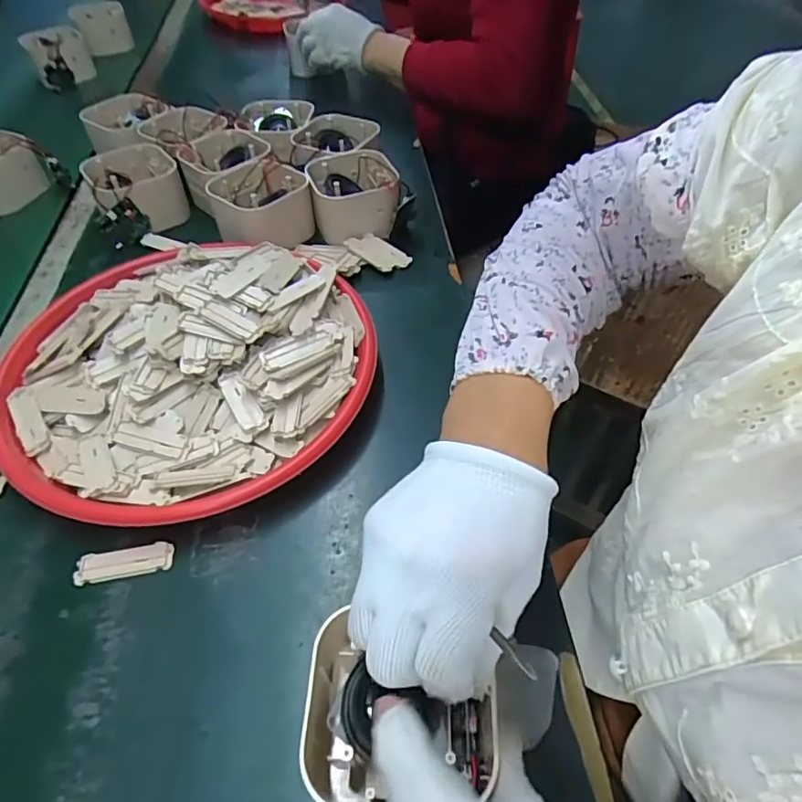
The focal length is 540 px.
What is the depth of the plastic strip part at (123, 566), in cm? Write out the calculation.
Endpoints: (73, 573), (174, 555)
Real size ≈ 6.8 cm
Size in pixels = √((174 − 73)² + (573 − 555)²) = 103 px
Distance = focal length × real size / size in pixels = 540 × 6.8 / 103 = 35.7 cm
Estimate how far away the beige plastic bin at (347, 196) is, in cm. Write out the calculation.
Endpoints: (311, 195), (401, 195)
Real size ≈ 9.7 cm
Size in pixels = 401 − 311 = 90 px
Distance = focal length × real size / size in pixels = 540 × 9.7 / 90 = 58.2 cm
